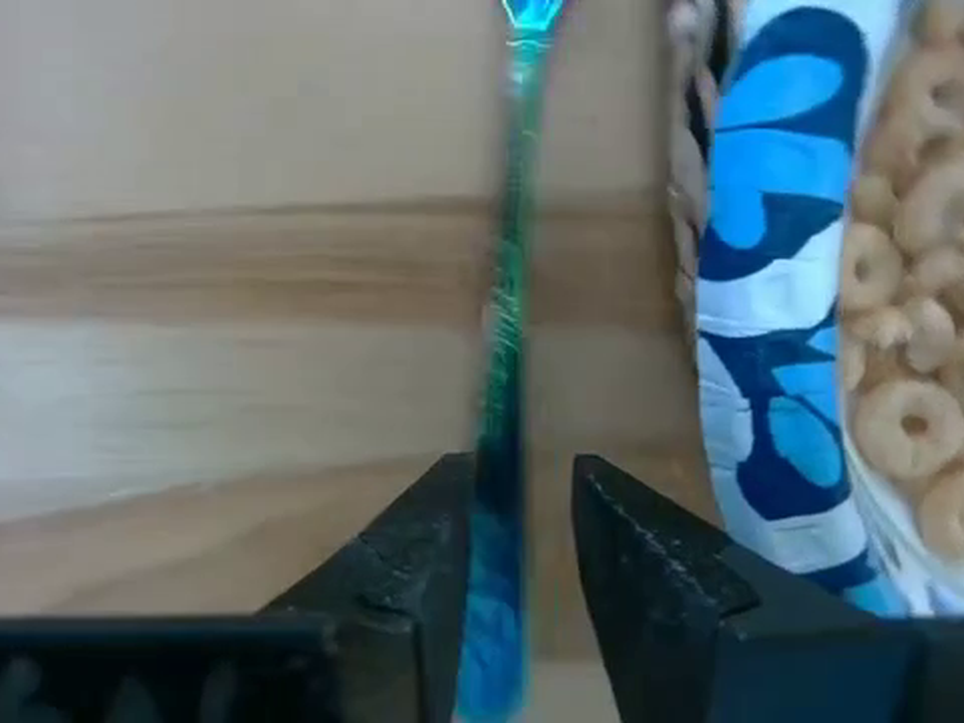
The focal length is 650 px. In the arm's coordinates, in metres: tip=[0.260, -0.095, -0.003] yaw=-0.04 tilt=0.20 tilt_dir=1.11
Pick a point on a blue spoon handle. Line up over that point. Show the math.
Blue spoon handle: at (501, 382)
Spot straight below the gripper: (516, 466)
Error right in the image ≈ -0.003 m
Error up in the image ≈ 0.015 m
Image right, in the arm's axes = (cos(yaw), sin(yaw)) = (cos(-0.04), sin(-0.04)) = (0.999, -0.040)
Image up, in the arm's axes = (-sin(yaw), cos(yaw)) = (0.040, 0.999)
Move = error right × image right + error up × image up = -0.003 × (0.999, -0.040) + 0.015 × (0.040, 0.999) = (-0.002, 0.015) m
Goal = tip + move = (0.260, -0.095) + (-0.002, 0.015) = (0.258, -0.080) m
Distance to move = √((-0.002)² + 0.015²) = 0.015 m
Lined up before the move (within 0.02 m)? 0.015 < 0.02, so yes
